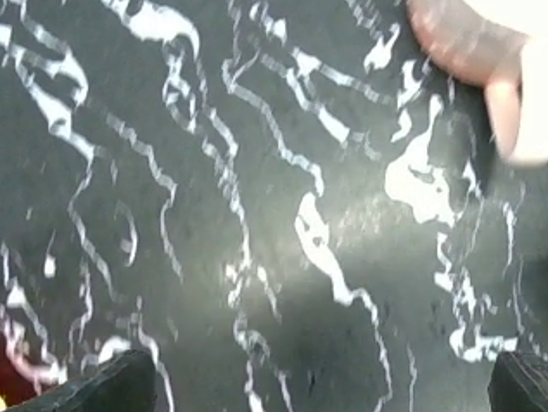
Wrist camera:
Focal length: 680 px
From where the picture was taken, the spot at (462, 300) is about 305 millimeters away.
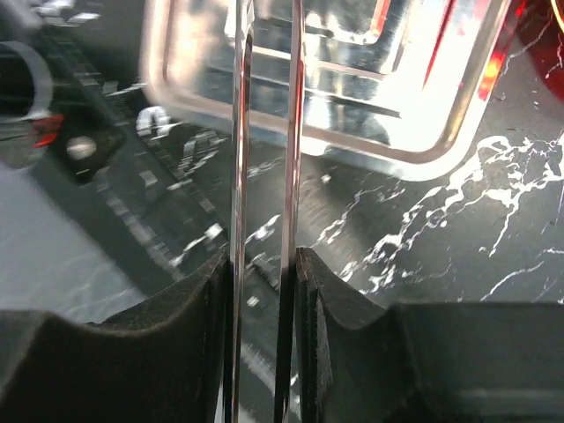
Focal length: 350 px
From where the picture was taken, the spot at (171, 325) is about 65 millimeters away.
